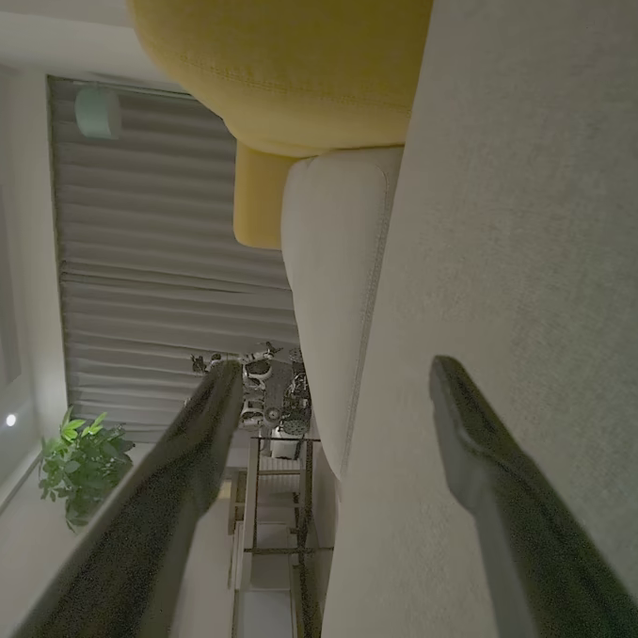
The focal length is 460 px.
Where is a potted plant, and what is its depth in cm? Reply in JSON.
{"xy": [85, 465], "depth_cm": 342.5}
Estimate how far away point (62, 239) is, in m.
3.680
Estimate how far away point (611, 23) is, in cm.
15.8
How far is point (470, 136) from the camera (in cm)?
25.8
